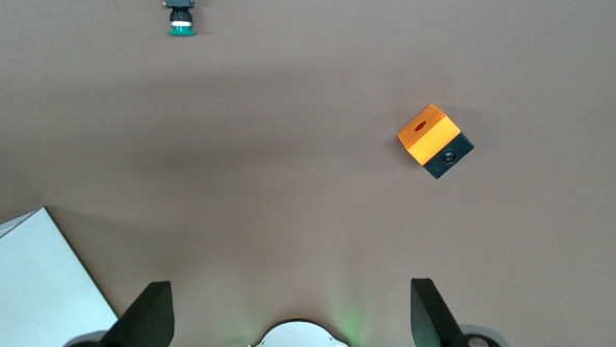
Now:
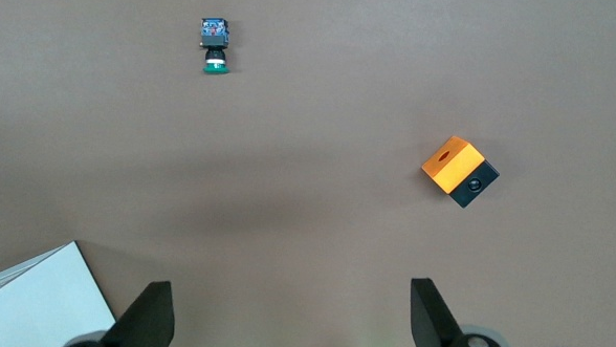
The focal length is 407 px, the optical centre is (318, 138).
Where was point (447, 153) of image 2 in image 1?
[424, 123]
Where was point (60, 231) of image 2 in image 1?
[26, 196]
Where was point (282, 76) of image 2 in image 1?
[253, 39]
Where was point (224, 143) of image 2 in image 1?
[194, 109]
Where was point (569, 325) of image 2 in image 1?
[529, 281]
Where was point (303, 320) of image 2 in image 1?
[278, 278]
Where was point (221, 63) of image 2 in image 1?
[187, 26]
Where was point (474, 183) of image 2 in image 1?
[448, 155]
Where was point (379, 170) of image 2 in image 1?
[355, 137]
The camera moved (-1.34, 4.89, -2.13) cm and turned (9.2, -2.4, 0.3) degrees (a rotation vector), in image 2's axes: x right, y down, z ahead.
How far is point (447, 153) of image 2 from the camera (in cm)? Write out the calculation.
Same point in image 1: (424, 123)
Lens distortion: small
Corrected for the turn = (424, 123) rotated by (-9.2, 2.4, -0.3) degrees = (443, 188)
Parallax in y = 188 - 153 = 35 px
Pixels from centre = 188 - 138 = 50 px
Depth = (focal length * move down - pixels from centre * move ahead) / parallax = (407 * 4.89 - 50 * (-2.13)) / 35 = (1990.23 - (-106.5)) / 35 = 2096.73 / 35 = 59.9 cm
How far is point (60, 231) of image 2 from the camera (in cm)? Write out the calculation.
Same point in image 1: (26, 196)
Lens distortion: small
Corrected for the turn = (26, 196) rotated by (-9.2, 2.4, -0.3) degrees = (42, 264)
Parallax in y = 264 - 231 = 33 px
Pixels from centre = 264 - 138 = 126 px
Depth = (focal length * move down - pixels from centre * move ahead) / parallax = (407 * 4.89 - 126 * (-2.13)) / 33 = (1990.23 - (-268.38)) / 33 = 2258.61 / 33 = 68.4 cm
